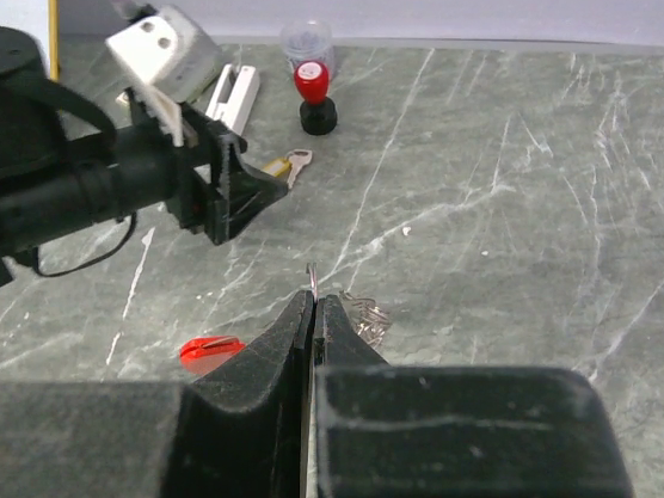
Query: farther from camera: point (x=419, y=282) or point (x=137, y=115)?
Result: point (x=419, y=282)
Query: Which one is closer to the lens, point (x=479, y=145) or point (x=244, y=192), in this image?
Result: point (x=244, y=192)
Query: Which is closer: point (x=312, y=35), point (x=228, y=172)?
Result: point (x=228, y=172)
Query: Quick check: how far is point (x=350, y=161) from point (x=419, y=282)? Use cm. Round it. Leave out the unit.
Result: 15
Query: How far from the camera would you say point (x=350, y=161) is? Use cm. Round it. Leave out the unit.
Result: 50
